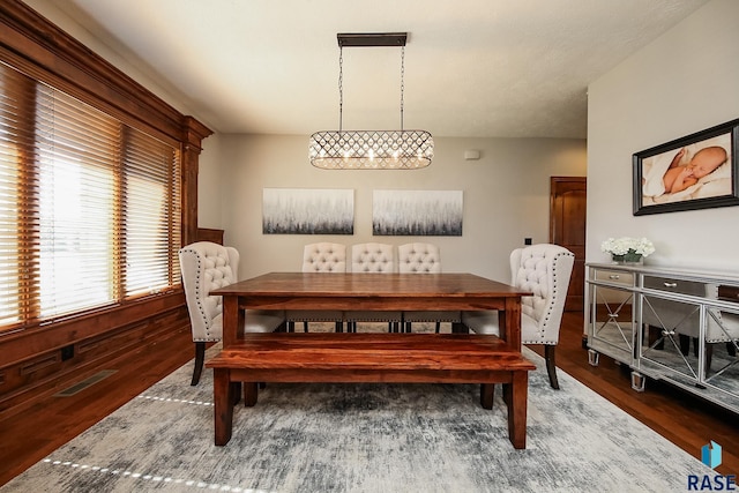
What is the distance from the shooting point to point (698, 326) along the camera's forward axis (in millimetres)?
1828

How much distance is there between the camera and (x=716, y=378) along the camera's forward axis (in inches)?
68.9

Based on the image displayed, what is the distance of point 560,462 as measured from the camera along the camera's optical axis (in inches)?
57.1

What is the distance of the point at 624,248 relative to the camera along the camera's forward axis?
2445 mm

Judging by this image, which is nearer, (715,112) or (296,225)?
(715,112)

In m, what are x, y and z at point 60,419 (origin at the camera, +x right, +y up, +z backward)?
(-1.80, -1.01, -1.79)

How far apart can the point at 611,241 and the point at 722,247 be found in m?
0.64

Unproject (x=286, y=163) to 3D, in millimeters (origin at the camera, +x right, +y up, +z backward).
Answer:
(-1242, 1251, -4621)

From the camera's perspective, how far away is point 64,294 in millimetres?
2195

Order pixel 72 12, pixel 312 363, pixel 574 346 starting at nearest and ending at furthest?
pixel 312 363 → pixel 72 12 → pixel 574 346

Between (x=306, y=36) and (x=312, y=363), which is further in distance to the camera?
(x=306, y=36)

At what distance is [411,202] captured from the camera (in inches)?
181

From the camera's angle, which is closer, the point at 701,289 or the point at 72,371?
the point at 701,289

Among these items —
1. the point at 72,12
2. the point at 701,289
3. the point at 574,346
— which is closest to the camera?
the point at 701,289

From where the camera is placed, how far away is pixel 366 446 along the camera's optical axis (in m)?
1.55

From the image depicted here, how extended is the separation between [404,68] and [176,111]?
2.54 metres

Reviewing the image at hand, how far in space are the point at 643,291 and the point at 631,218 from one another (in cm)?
88

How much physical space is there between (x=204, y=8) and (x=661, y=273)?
354 cm

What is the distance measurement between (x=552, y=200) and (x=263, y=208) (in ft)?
14.3

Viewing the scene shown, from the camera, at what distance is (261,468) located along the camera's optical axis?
55.2 inches

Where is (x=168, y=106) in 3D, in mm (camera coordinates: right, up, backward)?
(-2128, 1476, -3244)

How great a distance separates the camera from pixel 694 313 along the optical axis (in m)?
1.86

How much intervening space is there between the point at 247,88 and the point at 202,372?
2763mm
